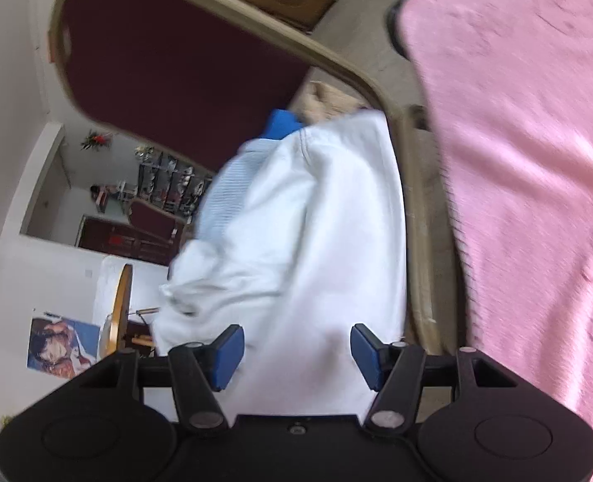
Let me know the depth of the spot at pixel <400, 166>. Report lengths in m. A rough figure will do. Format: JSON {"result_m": 0.3}
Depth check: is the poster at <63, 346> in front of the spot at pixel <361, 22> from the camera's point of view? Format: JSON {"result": false}
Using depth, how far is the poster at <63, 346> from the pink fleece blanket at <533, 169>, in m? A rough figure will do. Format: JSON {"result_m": 3.3}
